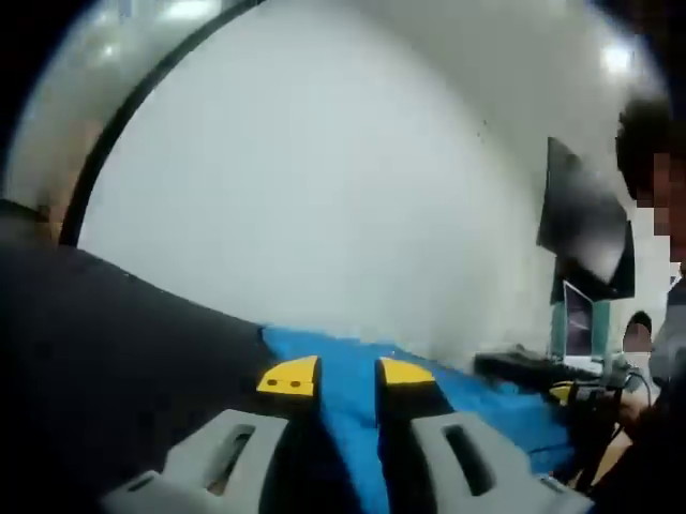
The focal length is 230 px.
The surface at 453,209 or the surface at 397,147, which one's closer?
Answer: surface at 397,147
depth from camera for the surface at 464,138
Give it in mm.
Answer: 1130
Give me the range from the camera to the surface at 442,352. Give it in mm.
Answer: 1029
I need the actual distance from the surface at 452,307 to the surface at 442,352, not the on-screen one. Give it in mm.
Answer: 242
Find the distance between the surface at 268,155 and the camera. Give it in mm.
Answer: 604
